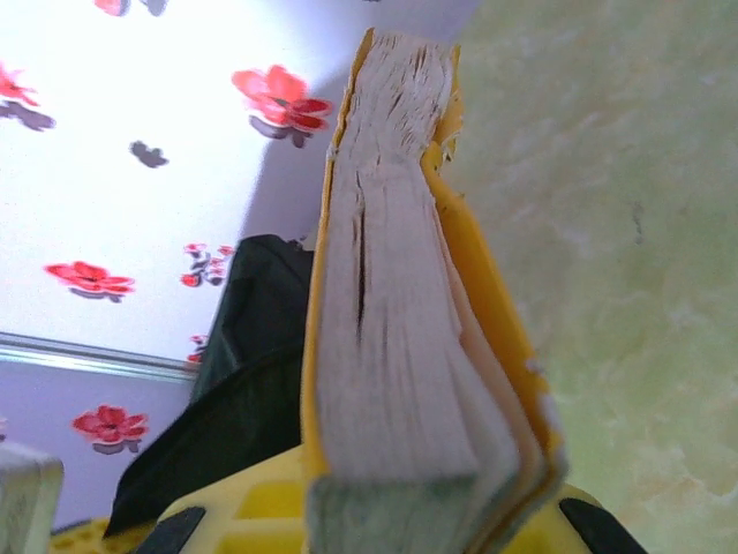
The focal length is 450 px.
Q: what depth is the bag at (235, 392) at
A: ~0.261 m.
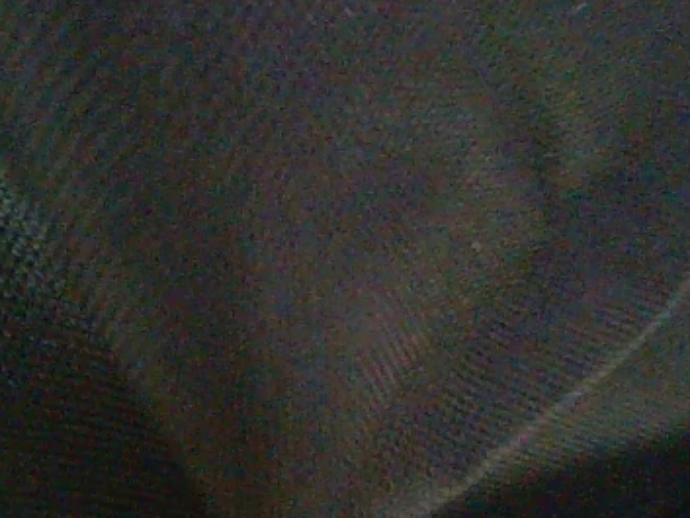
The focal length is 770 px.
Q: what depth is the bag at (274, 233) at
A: ~0.080 m.
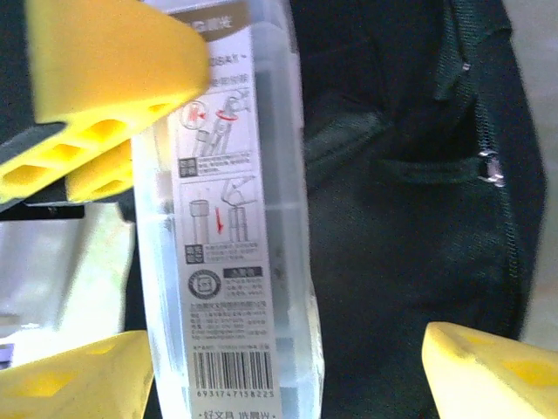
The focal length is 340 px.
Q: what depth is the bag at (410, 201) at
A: ~0.153 m.
